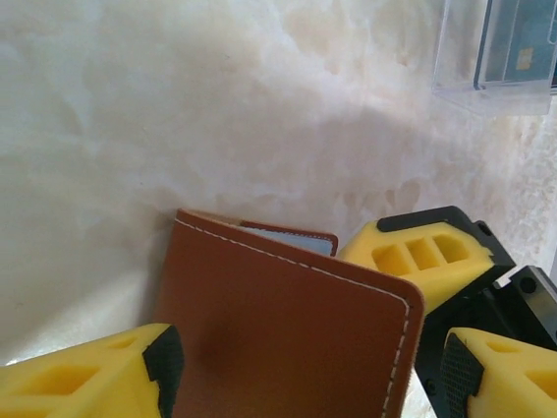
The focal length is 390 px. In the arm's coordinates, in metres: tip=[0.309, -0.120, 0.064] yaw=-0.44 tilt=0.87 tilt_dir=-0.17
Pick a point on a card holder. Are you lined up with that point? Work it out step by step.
Card holder: pixel (300, 338)
Spot straight below the gripper: (192, 282)
Gap right in the image ≈ -0.009 m, after correcting for the viewing angle (in raw pixels, the point is right of the landing spot)
Gap up in the image ≈ 0.008 m, after correcting for the viewing angle (in raw pixels, the point is below the landing spot)
Image right, in the arm's axes = (cos(yaw), sin(yaw)) = (cos(-0.44), sin(-0.44)) = (0.905, -0.426)
Image up, in the arm's axes = (-sin(yaw), cos(yaw)) = (0.426, 0.905)
Move = gap right * image right + gap up * image up = -0.009 * (0.905, -0.426) + 0.008 * (0.426, 0.905) = (-0.005, 0.011) m
New position = tip + move = (0.309, -0.120) + (-0.005, 0.011) = (0.304, -0.109) m
Length of the move = sqrt((-0.005)^2 + 0.011^2) = 0.012 m
Lined up (within 0.02 m)? 0.012 < 0.02, so yes
